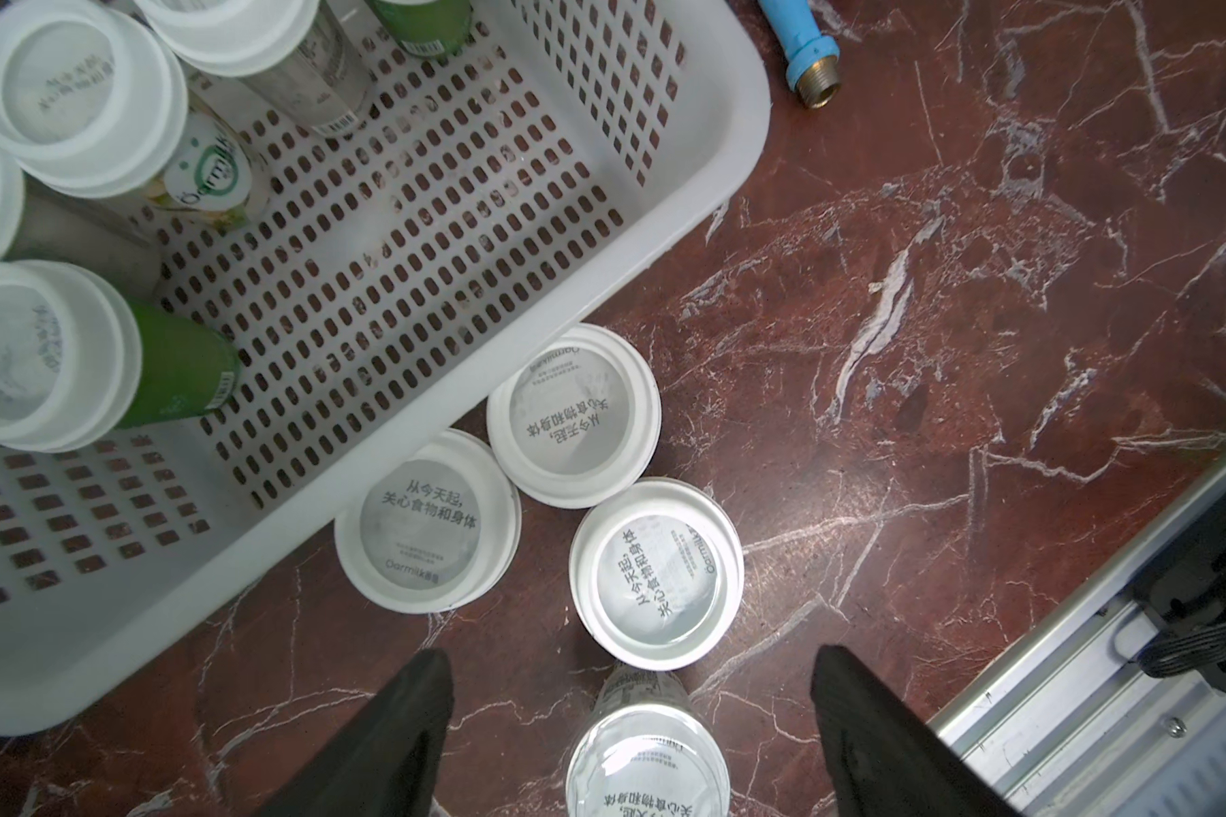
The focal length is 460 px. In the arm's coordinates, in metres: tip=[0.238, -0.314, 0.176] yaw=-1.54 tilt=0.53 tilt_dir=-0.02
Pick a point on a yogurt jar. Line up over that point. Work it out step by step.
Yogurt jar: pixel (656, 563)
Spot straight below the gripper: (623, 551)
Offset right in the image ≈ 0.014 m
Offset up in the image ≈ -0.005 m
Image right, in the arm's axes = (cos(yaw), sin(yaw)) = (cos(-1.54), sin(-1.54)) = (0.031, -1.000)
Image up, in the arm's axes = (-sin(yaw), cos(yaw)) = (1.000, 0.031)
Move = offset right · image right + offset up · image up = 0.014 · (0.031, -1.000) + (-0.005) · (1.000, 0.031) = (-0.005, -0.014) m
Goal = tip + move = (0.238, -0.314) + (-0.005, -0.014) = (0.233, -0.328) m
Length of the move = √((-0.005)² + (-0.014)²) = 0.015 m
Lined up before moving (within 0.02 m)? 0.015 < 0.02, so yes
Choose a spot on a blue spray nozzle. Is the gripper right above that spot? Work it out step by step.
Blue spray nozzle: pixel (810, 49)
Spot straight below the gripper: (623, 551)
Offset right in the image ≈ 0.100 m
Offset up in the image ≈ 0.238 m
Image right, in the arm's axes = (cos(yaw), sin(yaw)) = (cos(-1.54), sin(-1.54)) = (0.031, -1.000)
Image up, in the arm's axes = (-sin(yaw), cos(yaw)) = (1.000, 0.031)
Move = offset right · image right + offset up · image up = 0.100 · (0.031, -1.000) + 0.238 · (1.000, 0.031) = (0.241, -0.093) m
Goal = tip + move = (0.238, -0.314) + (0.241, -0.093) = (0.479, -0.407) m
Length of the move = √(0.241² + (-0.093)²) = 0.258 m
Lined up (within 0.02 m)? 0.258 ≥ 0.02, so no
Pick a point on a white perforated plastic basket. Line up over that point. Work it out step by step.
White perforated plastic basket: pixel (538, 160)
Spot straight below the gripper: (623, 551)
Offset right in the image ≈ -0.047 m
Offset up in the image ≈ 0.192 m
Image right, in the arm's axes = (cos(yaw), sin(yaw)) = (cos(-1.54), sin(-1.54)) = (0.031, -1.000)
Image up, in the arm's axes = (-sin(yaw), cos(yaw)) = (1.000, 0.031)
Move = offset right · image right + offset up · image up = -0.047 · (0.031, -1.000) + 0.192 · (1.000, 0.031) = (0.191, 0.053) m
Goal = tip + move = (0.238, -0.314) + (0.191, 0.053) = (0.429, -0.261) m
Length of the move = √(0.191² + 0.053²) = 0.198 m
Lined up before moving (within 0.02 m)? 0.198 ≥ 0.02, so no
